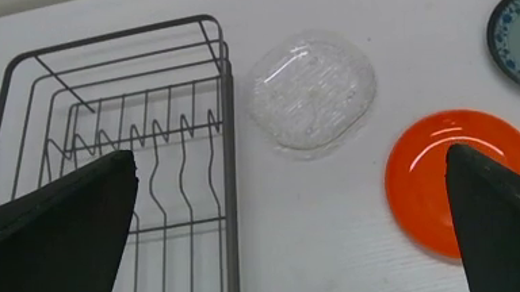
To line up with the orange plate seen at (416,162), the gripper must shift right.
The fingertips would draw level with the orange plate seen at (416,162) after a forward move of 21 cm.
